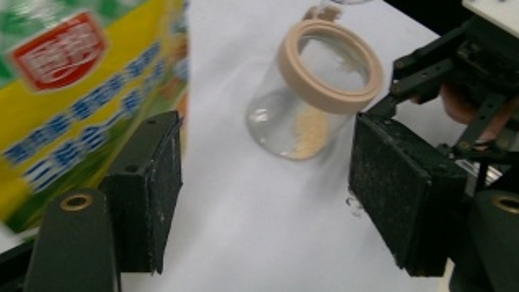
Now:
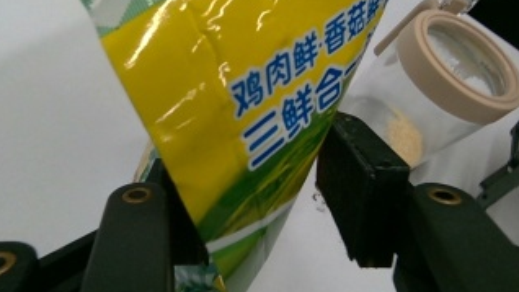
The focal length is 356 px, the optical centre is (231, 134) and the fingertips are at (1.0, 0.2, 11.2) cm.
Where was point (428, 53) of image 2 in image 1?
[296, 65]
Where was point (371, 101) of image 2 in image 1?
[285, 96]
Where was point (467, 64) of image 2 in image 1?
[348, 61]
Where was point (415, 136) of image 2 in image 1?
[321, 124]
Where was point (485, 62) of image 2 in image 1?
[358, 59]
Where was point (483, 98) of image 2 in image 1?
[345, 96]
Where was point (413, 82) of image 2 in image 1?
[293, 89]
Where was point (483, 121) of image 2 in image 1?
[352, 112]
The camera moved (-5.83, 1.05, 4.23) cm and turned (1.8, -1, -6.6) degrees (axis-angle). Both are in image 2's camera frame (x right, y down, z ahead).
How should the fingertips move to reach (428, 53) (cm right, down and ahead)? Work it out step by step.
Same point in image 1: (296, 65)
Lens distortion: small
Corrected for the turn = (296, 65) rotated by (-1.8, 1, 6.6) degrees = (309, 85)
Parallax in x = 309 − 428 = -119 px
Pixels from centre = 309 − 231 = 78 px
Depth = (focal length × move right − pixels from centre × move ahead) / parallax = (356 × (-5.83) − 78 × 4.23) / (-119) = (-2075.48 − 329.94) / (-119) = -2405.42 / (-119) = 20.2 cm
Right of the camera = (x − centre x) × depth / focal length = (428 − 231) × 20.2 / 356 = 11.2 cm
Down from the camera = (y − centre y) × depth / focal length = (53 − 134) × 20.2 / 356 = -4.6 cm
Offset = (right, down, depth) − fingertips = (11.2, -4.6, 20.2) − (1.0, 0.2, 11.2) = (10.2, -4.8, 9.0) cm
Between the fingers? no
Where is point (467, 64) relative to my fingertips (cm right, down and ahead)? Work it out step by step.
Same point in image 1: (348, 61)
Lens distortion: small
Corrected for the turn = (348, 61) rotated by (-1.8, 1, 6.6) degrees = (361, 86)
Parallax in x = 361 − 467 = -106 px
Pixels from centre = 361 − 231 = 130 px
Depth = (focal length × move right − pixels from centre × move ahead) / parallax = (356 × (-5.83) − 130 × 4.23) / (-106) = (-2075.48 − 549.9) / (-106) = -2625.38 / (-106) = 24.8 cm
Right of the camera ≈ 16.6 cm
Down from the camera ≈ -4.9 cm
Offset = (right, down, depth) − fingertips = (16.6, -4.9, 24.8) − (1.0, 0.2, 11.2) = (15.6, -5.1, 13.6) cm
Between the fingers? no
